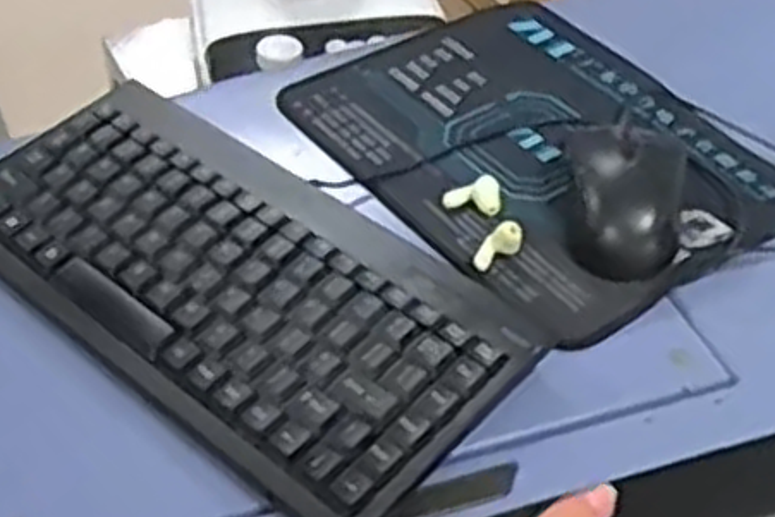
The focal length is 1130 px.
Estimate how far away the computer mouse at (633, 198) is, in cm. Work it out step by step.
Edge pixels: (626, 115), (624, 282)
Physical span ≈ 8.7 cm
Span in pixels = √((626 − 624)² + (282 − 115)²) = 167 px
Distance from the camera = focal length × physical span ÷ span in pixels = 1130 × 8.7 ÷ 167 = 58.9 cm
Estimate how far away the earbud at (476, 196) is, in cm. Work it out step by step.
Edge pixels: (441, 198), (502, 198)
Physical span ≈ 3.3 cm
Span in pixels = 502 − 441 = 61 px
Distance from the camera = focal length × physical span ÷ span in pixels = 1130 × 3.3 ÷ 61 = 61.1 cm
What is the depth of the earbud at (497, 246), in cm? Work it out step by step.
Edge pixels: (520, 225), (476, 271)
Physical span ≈ 3.2 cm
Span in pixels = √((520 − 476)² + (271 − 225)²) = 64 px
Distance from the camera = focal length × physical span ÷ span in pixels = 1130 × 3.2 ÷ 64 = 56.5 cm
